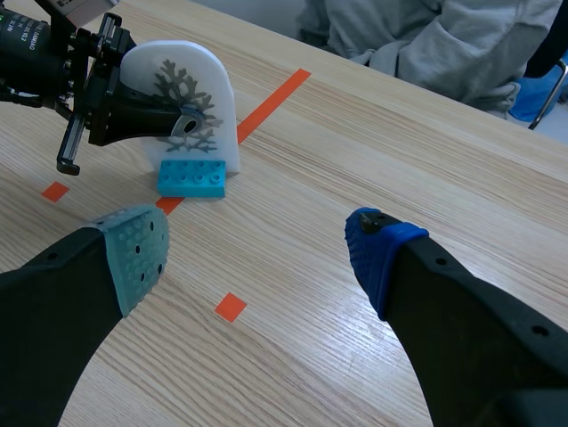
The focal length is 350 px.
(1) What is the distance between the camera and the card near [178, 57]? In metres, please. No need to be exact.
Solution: Around 0.26m.
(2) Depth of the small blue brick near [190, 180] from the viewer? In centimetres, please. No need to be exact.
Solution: Roughly 34cm from the viewpoint.
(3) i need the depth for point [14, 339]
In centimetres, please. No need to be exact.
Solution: Looks like 7cm.
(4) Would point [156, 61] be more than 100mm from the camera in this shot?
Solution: yes
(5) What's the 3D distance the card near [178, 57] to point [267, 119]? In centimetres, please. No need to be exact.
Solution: It's about 18cm.
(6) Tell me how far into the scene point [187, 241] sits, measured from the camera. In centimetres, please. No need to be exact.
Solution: It's roughly 33cm from the lens.
